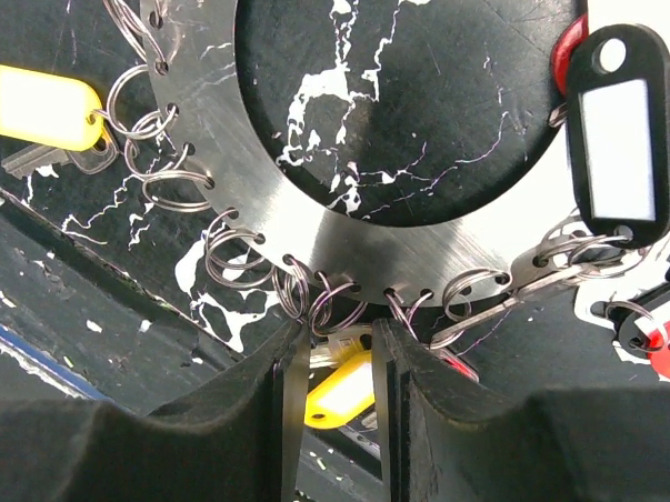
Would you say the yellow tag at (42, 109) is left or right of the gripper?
left
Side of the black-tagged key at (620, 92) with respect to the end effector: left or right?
right
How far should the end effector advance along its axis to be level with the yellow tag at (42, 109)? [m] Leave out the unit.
0.048
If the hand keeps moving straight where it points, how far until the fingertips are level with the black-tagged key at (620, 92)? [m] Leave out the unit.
0.007
